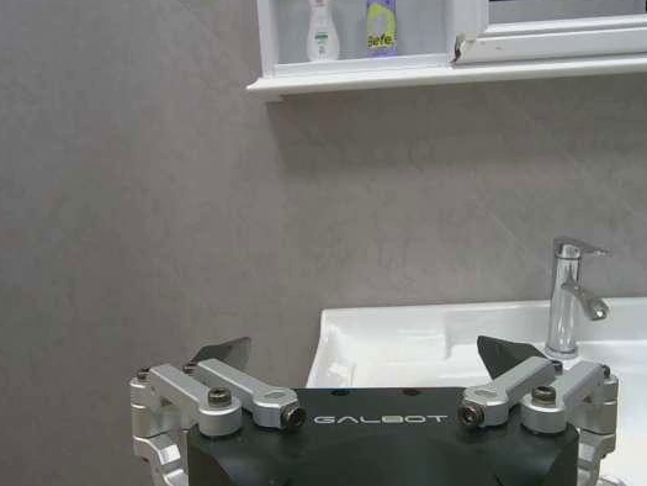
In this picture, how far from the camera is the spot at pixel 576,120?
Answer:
Looks like 174 millimeters.
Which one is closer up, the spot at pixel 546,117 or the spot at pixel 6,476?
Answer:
I'd say the spot at pixel 546,117.
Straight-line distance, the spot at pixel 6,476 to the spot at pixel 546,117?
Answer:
Straight line: 278 millimeters.
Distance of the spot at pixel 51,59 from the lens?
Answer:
It's roughly 188 millimeters from the lens.
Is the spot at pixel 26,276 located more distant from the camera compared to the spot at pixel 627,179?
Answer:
yes
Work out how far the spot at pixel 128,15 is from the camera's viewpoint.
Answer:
The spot at pixel 128,15 sits about 182 millimeters away.
